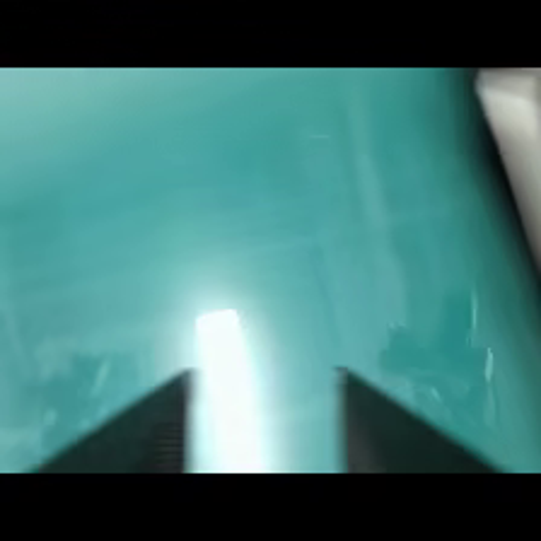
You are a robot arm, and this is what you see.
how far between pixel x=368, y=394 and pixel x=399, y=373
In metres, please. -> 0.277 metres.
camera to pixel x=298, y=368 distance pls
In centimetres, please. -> 42.7 centimetres.
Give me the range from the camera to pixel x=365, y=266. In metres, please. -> 0.415 metres.
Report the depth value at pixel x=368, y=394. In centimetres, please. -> 14.3 centimetres.
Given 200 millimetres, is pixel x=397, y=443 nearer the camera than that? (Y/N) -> Y.
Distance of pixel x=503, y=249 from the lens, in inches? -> 15.2 inches.
